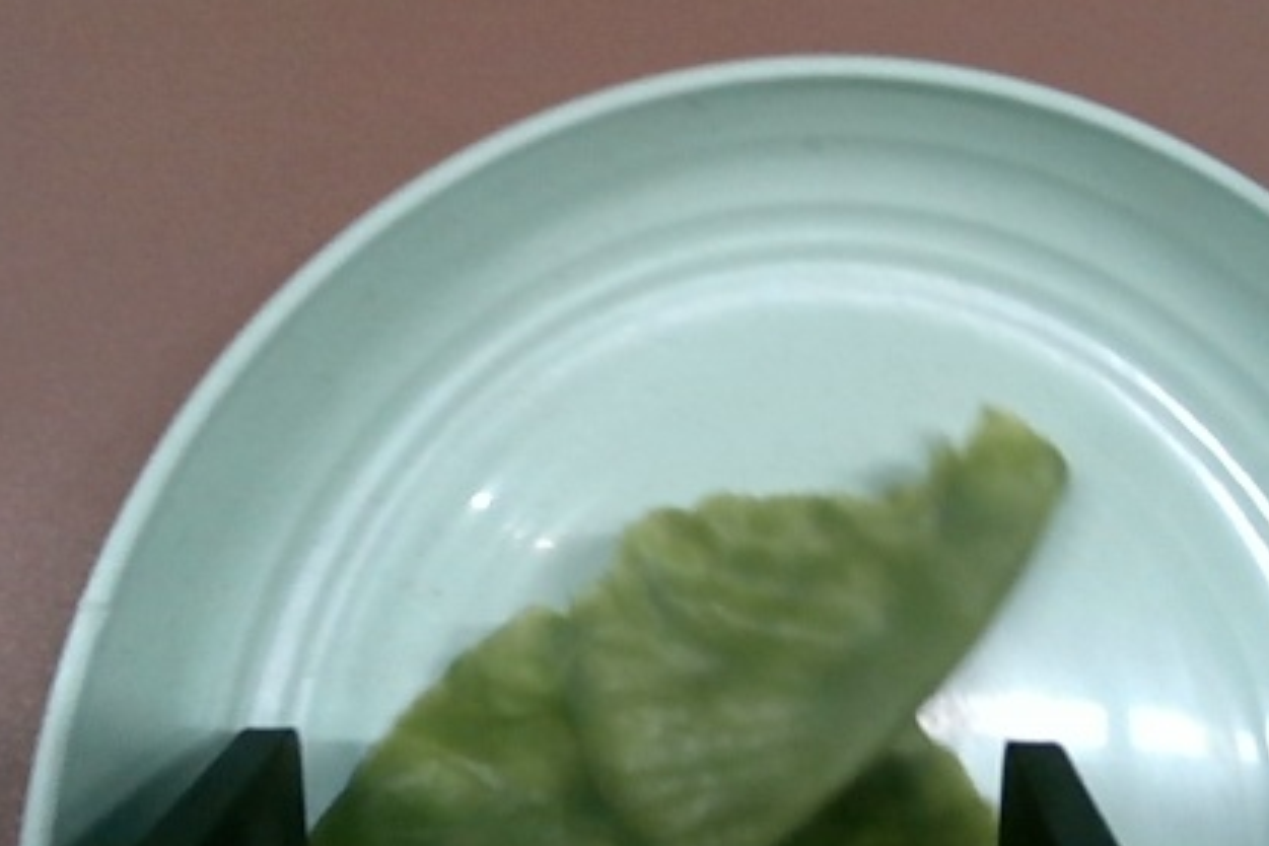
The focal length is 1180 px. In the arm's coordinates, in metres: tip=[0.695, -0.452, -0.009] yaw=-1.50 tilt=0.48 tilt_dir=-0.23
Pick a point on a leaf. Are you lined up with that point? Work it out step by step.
Leaf: pixel (722, 798)
Going straight down, the gripper lands at: (656, 796)
Offset right in the picture ≈ 0.007 m
Offset up in the picture ≈ 0.000 m
Picture right, in the arm's axes = (cos(yaw), sin(yaw)) = (cos(-1.50), sin(-1.50)) = (0.071, -0.997)
Picture up, in the arm's axes = (-sin(yaw), cos(yaw)) = (0.997, 0.071)
Move = offset right × picture right + offset up × picture up = 0.007 × (0.071, -0.997) + 0.000 × (0.997, 0.071) = (0.000, -0.007) m
New position = tip + move = (0.695, -0.452) + (0.000, -0.007) = (0.695, -0.459) m
Length of the move = √(0.000² + (-0.007)²) = 0.007 m
Lined up (within 0.02 m)? 0.007 < 0.02, so yes
